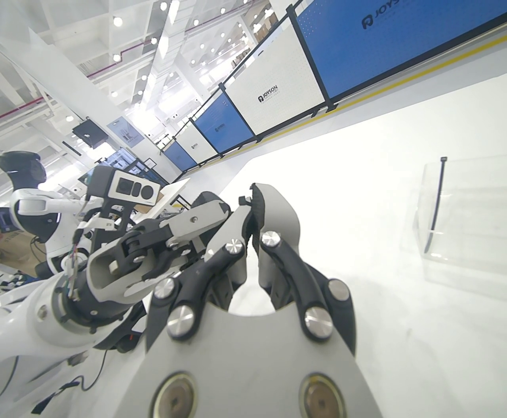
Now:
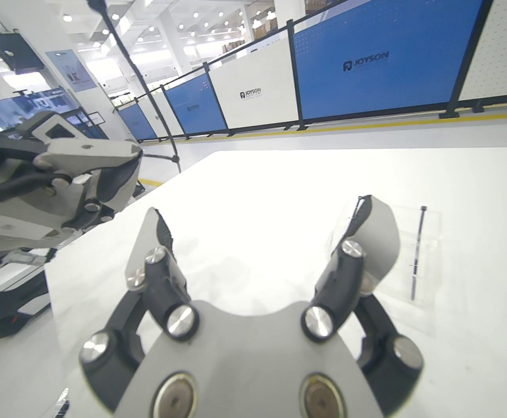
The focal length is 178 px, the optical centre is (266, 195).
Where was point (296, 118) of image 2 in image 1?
[322, 100]
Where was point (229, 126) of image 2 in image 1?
[255, 133]
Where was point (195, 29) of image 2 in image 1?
[205, 58]
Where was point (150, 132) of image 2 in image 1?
[191, 161]
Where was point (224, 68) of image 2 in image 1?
[238, 81]
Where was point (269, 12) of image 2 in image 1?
[266, 11]
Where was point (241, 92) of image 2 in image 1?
[259, 96]
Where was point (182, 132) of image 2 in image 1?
[216, 152]
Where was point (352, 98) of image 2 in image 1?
[381, 54]
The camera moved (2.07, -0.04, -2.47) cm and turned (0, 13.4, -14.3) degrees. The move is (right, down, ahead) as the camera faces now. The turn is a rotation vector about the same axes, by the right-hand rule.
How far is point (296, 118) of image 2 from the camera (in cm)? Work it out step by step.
Match in image 1: (322, 100)
Lens distortion: small
Corrected for the turn = (322, 100) rotated by (0, -13.4, 14.3) degrees = (299, 116)
Disparity in x = 299 − 296 = 3 px, too small to triangulate
Depth by eye ≈ 236.9 cm
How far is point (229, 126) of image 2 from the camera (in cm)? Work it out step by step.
Match in image 1: (255, 133)
Lens distortion: small
Corrected for the turn = (255, 133) rotated by (0, -13.4, 14.3) degrees = (229, 125)
Disparity in y = 125 − 126 = -1 px, too small to triangulate
Depth by eye ≈ 296.9 cm
